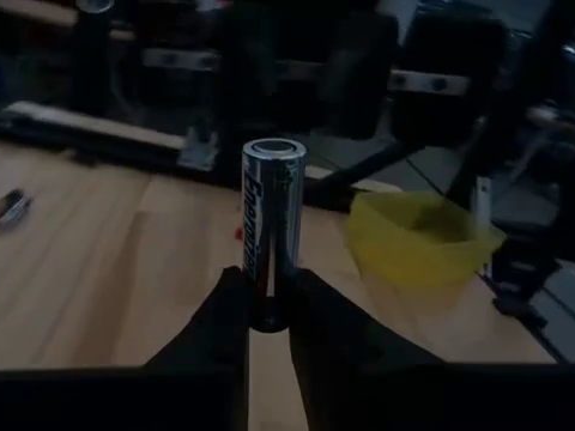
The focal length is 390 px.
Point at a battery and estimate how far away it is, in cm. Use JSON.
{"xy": [274, 155], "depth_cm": 8.7}
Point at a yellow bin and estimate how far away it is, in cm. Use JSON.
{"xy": [418, 244], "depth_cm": 45.1}
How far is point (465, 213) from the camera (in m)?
0.559
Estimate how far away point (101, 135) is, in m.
0.618
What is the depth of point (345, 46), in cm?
17.6
